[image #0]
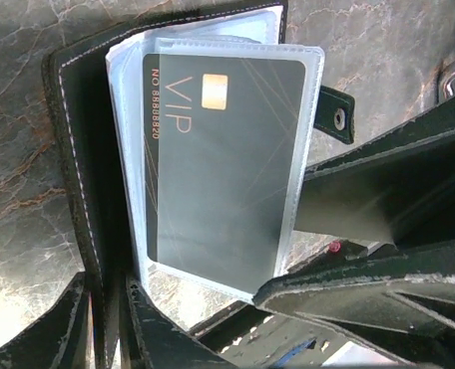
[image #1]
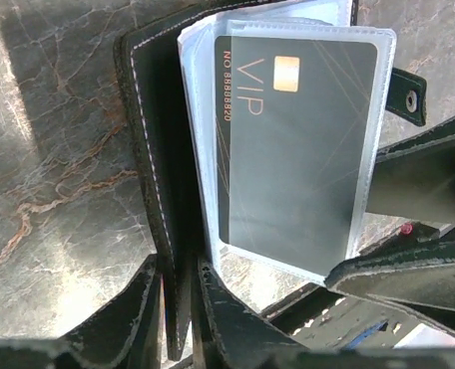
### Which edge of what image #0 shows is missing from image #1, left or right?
right

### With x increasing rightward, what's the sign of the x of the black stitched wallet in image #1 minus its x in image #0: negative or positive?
positive

